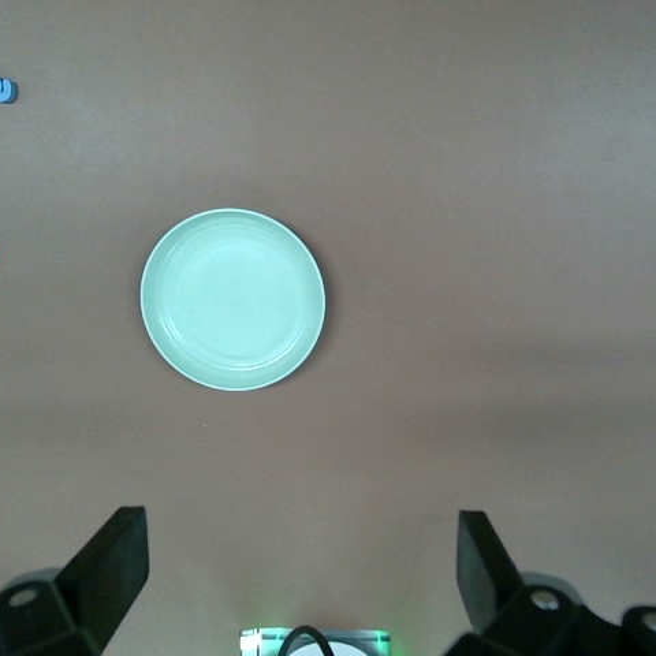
lateral correction for the blue plate at (234, 304): Left.
